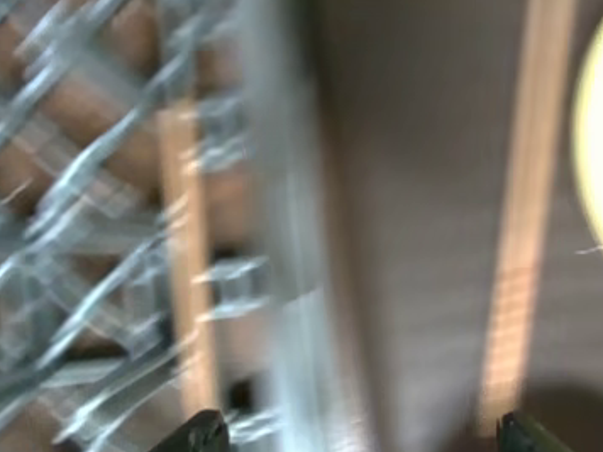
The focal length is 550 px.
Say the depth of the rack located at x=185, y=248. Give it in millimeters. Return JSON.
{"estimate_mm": 222}

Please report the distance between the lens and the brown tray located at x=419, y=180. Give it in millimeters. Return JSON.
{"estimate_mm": 232}

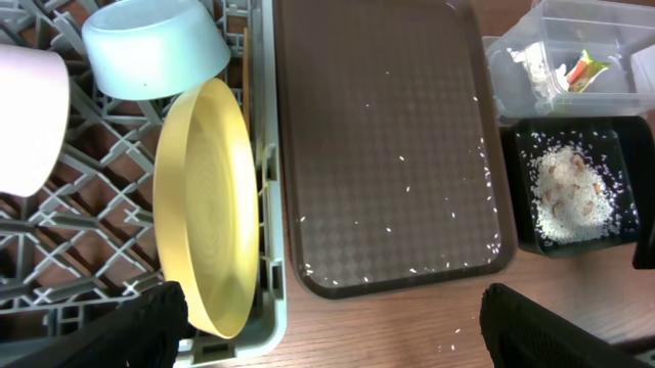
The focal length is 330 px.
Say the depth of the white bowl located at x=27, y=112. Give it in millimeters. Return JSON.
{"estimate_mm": 225}

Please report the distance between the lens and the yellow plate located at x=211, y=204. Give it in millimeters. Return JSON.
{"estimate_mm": 265}

